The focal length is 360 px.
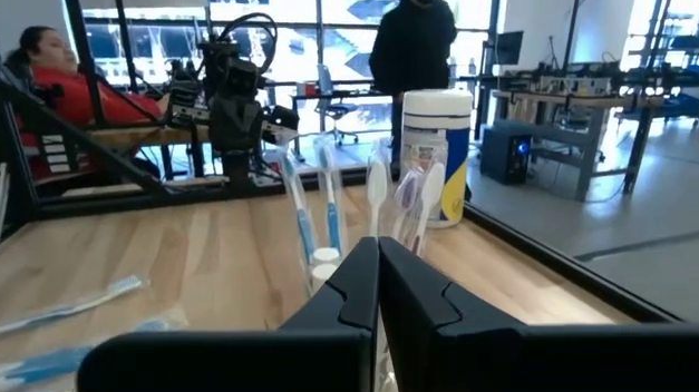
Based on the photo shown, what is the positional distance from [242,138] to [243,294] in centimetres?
28.1

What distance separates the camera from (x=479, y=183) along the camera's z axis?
3398mm

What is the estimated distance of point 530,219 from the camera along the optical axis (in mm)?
2656

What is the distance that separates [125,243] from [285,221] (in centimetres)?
24.4

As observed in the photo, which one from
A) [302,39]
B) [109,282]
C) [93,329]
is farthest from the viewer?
[302,39]

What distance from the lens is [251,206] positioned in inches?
26.75

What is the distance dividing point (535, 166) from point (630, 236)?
1173mm

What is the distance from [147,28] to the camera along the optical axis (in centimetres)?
357.6

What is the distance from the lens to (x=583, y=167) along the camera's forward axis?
3044mm

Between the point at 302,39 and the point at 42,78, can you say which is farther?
the point at 302,39

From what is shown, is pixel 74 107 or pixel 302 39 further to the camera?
pixel 302 39

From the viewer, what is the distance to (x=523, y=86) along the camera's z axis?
3.70 m

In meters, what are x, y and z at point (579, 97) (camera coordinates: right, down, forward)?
(1.964, -0.845, 3.079)

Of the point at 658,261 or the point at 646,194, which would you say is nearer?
the point at 658,261

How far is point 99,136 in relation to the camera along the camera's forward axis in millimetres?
1496

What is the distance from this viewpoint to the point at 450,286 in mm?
73

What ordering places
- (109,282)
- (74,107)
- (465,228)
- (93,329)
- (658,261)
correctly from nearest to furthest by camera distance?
(93,329)
(109,282)
(465,228)
(74,107)
(658,261)

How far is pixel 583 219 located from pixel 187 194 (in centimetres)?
284.8

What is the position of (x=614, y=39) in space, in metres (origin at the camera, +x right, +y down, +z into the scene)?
(2.772, -1.636, 3.749)

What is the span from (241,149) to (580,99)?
323.2cm

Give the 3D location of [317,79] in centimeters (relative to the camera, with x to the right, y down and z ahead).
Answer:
(-40.9, -147.2, 457.2)

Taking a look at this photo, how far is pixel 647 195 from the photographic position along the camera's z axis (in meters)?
3.12

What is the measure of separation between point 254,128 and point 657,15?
5.17 meters
